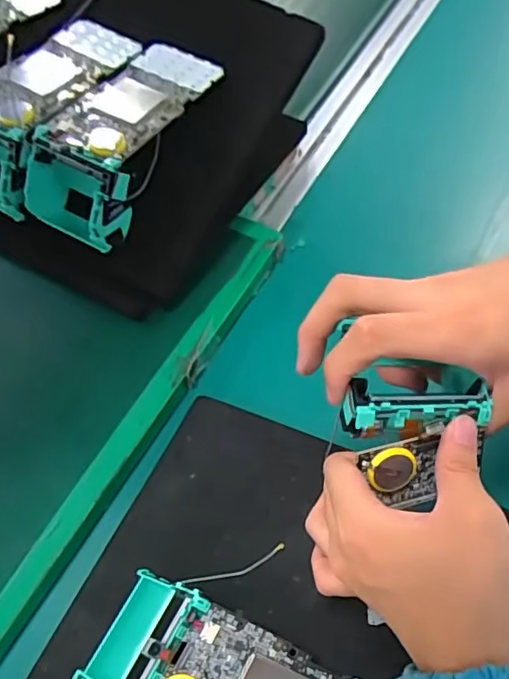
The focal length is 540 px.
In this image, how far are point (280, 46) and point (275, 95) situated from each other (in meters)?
0.041

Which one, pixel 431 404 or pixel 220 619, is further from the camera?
pixel 220 619

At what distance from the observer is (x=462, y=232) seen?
2.907 feet

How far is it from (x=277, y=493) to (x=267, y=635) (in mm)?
104

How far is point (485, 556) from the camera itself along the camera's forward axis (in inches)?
7.48

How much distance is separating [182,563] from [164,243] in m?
0.249

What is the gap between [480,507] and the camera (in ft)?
0.677

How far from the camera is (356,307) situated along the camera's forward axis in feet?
0.849

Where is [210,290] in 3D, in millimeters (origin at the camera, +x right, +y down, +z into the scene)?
(-31, -31, 472)

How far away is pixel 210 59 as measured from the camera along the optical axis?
1.628 feet

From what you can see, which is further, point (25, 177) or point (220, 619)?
point (25, 177)

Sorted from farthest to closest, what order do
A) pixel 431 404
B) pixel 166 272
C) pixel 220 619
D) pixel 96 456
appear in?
pixel 166 272, pixel 96 456, pixel 220 619, pixel 431 404

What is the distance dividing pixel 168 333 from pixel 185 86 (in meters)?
0.182

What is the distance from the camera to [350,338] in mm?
237

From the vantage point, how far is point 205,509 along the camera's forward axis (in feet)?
1.181

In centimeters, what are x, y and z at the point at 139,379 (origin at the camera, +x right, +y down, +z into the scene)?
(-8.0, 3.6, 41.8)

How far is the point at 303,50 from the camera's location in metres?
0.495

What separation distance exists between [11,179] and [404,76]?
18.83 inches

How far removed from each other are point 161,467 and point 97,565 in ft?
0.251

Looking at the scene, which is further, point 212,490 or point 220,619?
point 212,490

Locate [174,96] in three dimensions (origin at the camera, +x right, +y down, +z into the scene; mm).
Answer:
(-51, -164, 472)

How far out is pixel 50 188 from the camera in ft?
1.575

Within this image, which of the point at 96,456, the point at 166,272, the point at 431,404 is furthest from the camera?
the point at 166,272
